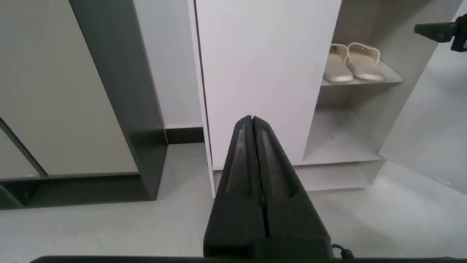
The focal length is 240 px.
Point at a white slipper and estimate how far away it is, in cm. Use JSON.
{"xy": [362, 61], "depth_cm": 55.7}
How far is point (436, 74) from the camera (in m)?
0.448
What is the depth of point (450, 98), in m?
0.450
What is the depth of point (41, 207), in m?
0.676
